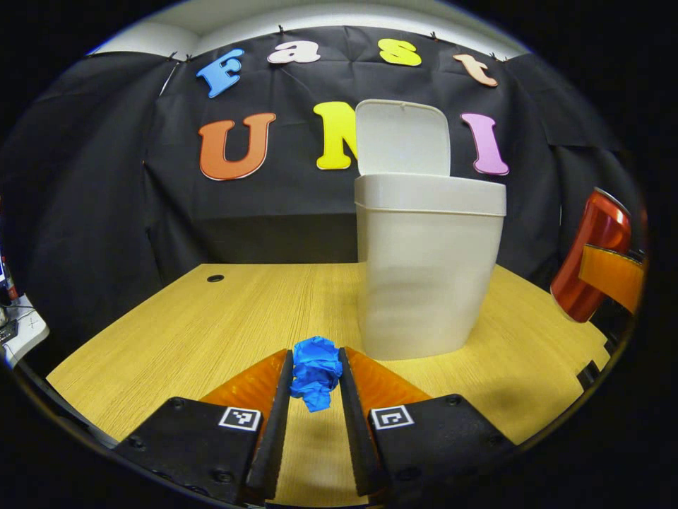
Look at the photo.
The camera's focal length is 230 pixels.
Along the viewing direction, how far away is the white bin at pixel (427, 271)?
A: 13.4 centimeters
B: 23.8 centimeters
B
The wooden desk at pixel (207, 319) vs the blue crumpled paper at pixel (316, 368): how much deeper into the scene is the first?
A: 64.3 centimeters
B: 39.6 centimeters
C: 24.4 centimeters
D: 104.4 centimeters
C
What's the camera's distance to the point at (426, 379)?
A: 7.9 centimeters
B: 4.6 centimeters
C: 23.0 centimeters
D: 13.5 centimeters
C
